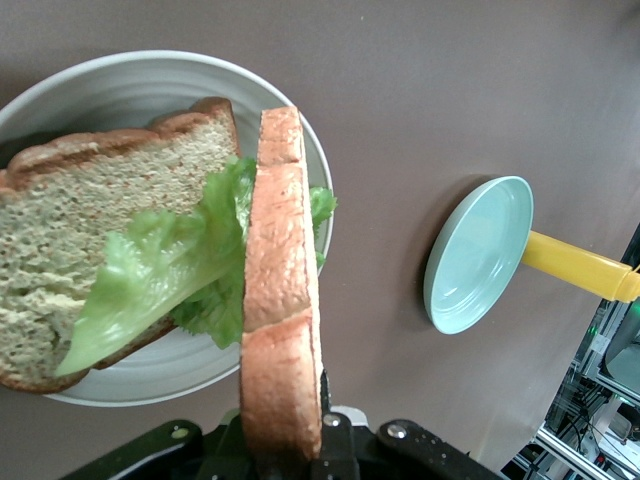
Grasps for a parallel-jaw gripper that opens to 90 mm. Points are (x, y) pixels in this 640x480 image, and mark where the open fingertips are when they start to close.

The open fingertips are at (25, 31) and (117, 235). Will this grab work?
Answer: No

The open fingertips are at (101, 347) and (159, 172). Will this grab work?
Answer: Yes

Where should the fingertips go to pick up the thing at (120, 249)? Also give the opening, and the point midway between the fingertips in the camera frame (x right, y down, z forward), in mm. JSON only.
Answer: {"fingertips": [[113, 172], [172, 310]], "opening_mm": 75, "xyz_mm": [-79, 3, 172]}

